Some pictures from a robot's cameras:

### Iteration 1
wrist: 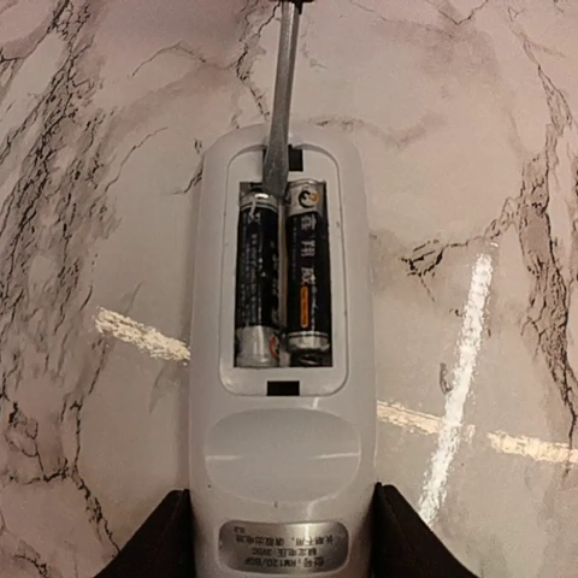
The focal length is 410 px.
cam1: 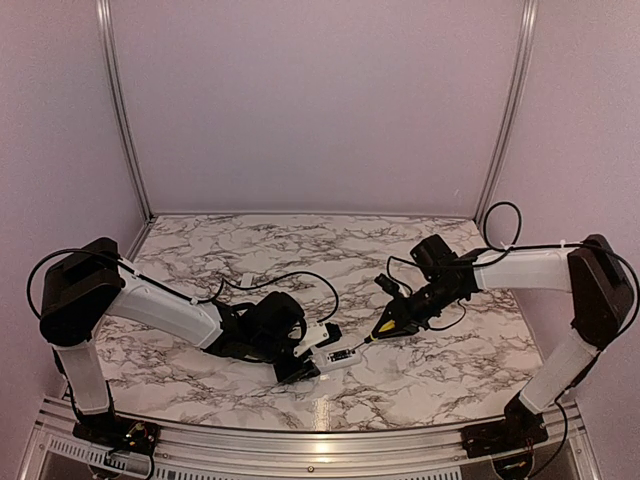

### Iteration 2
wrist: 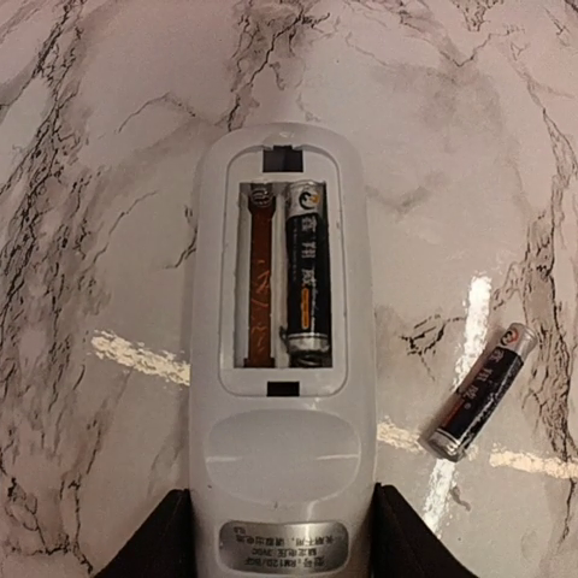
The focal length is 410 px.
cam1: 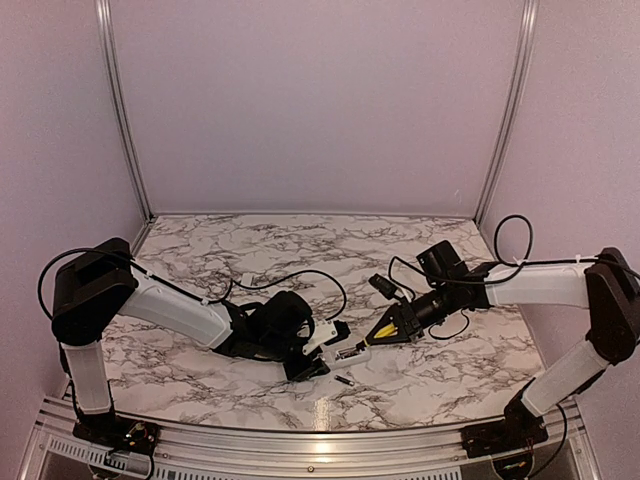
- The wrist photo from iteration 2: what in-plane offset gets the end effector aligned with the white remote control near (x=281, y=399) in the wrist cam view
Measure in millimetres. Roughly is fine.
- left: 0mm, then up: 32mm
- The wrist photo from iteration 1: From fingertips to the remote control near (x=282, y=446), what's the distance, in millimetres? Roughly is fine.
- 25mm
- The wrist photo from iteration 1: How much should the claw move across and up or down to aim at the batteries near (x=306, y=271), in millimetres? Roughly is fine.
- right: 5mm, then up: 55mm
